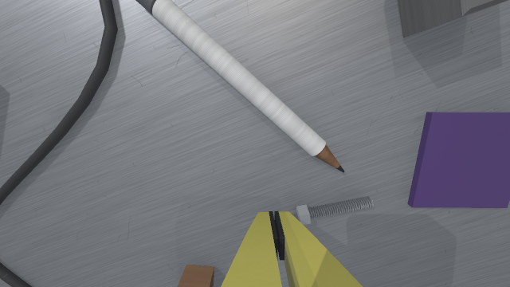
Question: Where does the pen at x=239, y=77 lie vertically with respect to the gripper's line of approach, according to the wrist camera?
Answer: 2.7 inches up

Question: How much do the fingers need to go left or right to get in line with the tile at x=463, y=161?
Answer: 3.7 inches right

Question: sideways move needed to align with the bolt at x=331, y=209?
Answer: 1.2 inches right

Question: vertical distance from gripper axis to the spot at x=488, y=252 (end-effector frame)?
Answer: 1.0 inches down

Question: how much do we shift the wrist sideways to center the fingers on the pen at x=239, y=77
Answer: 0.6 inches left

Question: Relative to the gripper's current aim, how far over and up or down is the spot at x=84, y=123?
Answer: 3.7 inches left, 1.9 inches up

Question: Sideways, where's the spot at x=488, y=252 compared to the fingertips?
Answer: 4.9 inches right

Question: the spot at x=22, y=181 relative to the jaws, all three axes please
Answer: 5.2 inches left, 0.7 inches up, 0.4 inches forward

